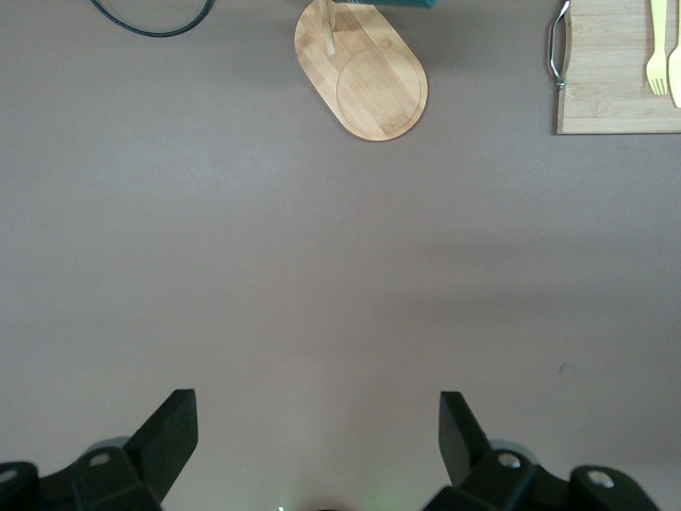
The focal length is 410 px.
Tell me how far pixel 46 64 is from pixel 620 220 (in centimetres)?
87.3

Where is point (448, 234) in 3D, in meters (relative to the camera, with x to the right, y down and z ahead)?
(0.157, -0.038, 0.620)

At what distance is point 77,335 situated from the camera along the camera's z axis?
0.651 meters

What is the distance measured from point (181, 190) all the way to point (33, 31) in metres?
0.297

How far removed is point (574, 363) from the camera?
648mm

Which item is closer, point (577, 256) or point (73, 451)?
point (577, 256)

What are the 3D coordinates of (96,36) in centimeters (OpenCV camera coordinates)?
(-35.3, -31.8, 58.3)

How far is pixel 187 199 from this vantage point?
616mm

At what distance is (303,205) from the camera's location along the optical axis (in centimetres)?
61.6

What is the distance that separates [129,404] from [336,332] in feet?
1.185

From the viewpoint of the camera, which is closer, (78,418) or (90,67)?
(90,67)

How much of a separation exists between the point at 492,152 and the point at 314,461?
1.846 ft

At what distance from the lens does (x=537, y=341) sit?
0.643 metres

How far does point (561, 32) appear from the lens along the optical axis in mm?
570

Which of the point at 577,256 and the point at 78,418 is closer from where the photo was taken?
the point at 577,256

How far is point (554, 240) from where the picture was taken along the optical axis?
61.9cm

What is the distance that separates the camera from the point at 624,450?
669mm
